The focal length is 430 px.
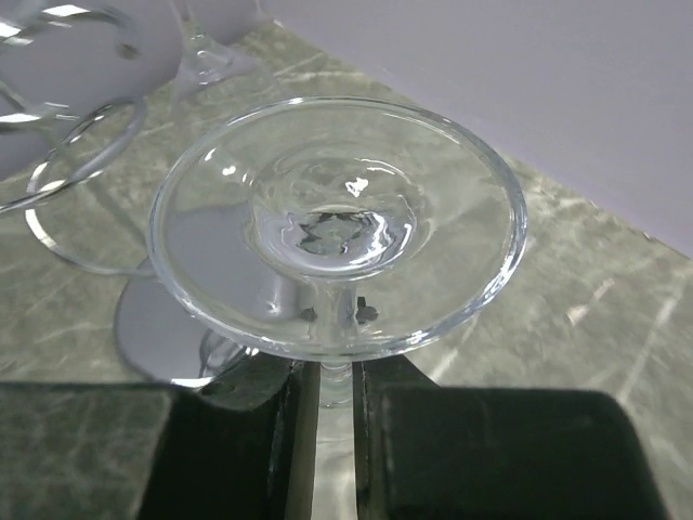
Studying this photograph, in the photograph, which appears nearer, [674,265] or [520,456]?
[520,456]

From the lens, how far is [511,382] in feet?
0.893

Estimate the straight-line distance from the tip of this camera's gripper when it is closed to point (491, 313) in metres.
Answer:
0.182

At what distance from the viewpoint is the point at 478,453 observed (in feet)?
0.099

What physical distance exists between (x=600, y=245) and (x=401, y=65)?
254 millimetres

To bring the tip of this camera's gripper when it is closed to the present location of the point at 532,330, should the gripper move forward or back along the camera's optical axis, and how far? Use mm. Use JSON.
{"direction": "forward", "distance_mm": 139}

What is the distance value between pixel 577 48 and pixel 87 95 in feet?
1.697

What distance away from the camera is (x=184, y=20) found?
0.527 m

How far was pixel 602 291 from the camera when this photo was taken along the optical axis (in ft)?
0.971

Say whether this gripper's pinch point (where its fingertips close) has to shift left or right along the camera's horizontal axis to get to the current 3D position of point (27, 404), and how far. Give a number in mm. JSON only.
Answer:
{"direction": "left", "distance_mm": 20}

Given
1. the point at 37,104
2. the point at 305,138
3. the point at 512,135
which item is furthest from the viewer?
the point at 37,104

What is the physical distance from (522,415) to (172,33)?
0.621 m

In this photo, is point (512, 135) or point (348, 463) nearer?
point (348, 463)

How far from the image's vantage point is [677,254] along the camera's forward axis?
30.2cm

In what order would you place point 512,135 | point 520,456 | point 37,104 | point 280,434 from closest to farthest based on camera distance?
1. point 520,456
2. point 280,434
3. point 512,135
4. point 37,104

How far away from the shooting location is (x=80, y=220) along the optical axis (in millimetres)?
408

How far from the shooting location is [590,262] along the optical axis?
0.309m

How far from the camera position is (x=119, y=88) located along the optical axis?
0.519 metres

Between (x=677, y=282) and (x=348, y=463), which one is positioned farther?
(x=677, y=282)

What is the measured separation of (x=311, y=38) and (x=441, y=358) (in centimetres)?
42.0

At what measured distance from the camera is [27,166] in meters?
0.468

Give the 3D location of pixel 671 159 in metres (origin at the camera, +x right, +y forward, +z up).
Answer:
(0.207, 0.274, 0.064)

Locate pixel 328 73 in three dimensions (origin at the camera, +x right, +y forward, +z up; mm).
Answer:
(-29, 476, 207)

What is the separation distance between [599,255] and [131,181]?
0.427 m

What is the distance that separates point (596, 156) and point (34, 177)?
535 millimetres

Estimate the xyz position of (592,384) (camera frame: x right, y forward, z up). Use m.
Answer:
(0.149, 0.265, -0.079)

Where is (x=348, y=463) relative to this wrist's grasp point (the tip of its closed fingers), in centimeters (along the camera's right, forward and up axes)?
(0.1, 11.2, -10.8)
